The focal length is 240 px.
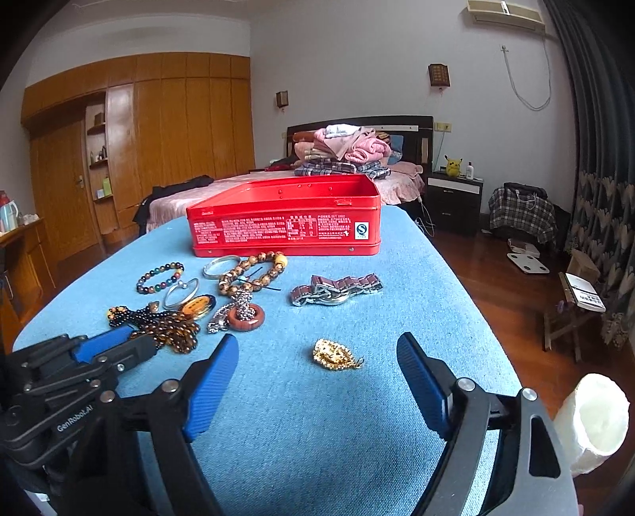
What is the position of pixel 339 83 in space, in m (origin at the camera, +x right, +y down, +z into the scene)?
(0.254, -2.227, 2.266)

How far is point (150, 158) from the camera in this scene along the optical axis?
237.4 cm

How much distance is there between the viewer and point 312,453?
0.290 feet

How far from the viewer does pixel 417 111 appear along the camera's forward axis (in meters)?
1.907

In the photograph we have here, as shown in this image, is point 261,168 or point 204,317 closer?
point 204,317

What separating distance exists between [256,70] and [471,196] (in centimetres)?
369.2

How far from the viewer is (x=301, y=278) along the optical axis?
0.238m

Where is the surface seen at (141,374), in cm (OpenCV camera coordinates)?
(-12.3, 7.2, 12.6)

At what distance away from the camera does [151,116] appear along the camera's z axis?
2.132 meters

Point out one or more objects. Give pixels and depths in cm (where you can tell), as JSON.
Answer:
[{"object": "bed", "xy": [192, 200]}, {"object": "small gold pendant", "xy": [335, 355], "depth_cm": 14.0}, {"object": "silver chain", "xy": [246, 315]}, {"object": "white roll", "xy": [591, 420]}, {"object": "metal watch band", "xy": [335, 289]}]

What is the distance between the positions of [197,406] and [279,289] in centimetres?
16.3

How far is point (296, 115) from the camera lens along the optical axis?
9.304ft

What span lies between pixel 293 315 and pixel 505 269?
162.9 centimetres

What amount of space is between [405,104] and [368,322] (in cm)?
262.5

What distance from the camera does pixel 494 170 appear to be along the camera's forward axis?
1.669m

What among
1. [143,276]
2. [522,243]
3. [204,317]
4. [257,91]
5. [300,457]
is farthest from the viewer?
[257,91]

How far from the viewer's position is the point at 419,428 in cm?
9.3

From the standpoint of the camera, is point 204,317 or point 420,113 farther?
point 420,113
